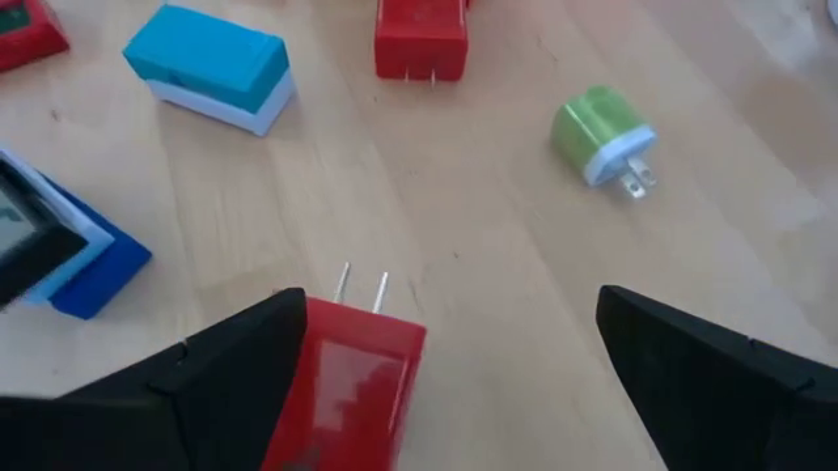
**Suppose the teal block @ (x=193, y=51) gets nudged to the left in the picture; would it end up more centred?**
no

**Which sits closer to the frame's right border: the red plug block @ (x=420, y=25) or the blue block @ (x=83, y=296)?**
the red plug block

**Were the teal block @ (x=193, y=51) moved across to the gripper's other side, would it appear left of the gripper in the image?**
no

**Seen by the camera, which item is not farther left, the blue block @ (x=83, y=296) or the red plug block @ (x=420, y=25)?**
the red plug block

